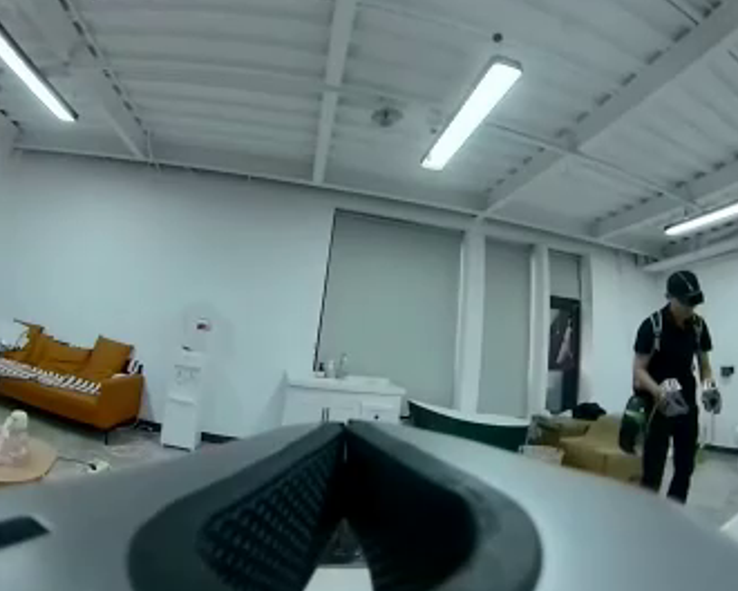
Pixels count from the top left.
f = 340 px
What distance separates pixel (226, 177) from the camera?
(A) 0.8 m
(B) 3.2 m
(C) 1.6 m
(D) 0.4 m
B
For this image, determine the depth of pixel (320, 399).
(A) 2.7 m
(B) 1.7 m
A
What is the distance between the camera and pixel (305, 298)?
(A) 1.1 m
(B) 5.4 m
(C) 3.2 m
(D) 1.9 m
C
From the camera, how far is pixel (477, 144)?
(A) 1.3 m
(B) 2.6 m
B
